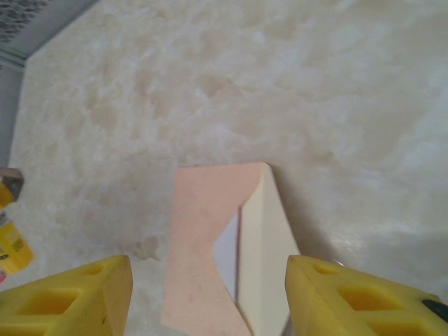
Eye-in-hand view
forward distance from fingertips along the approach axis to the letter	0.134 metres
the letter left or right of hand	right
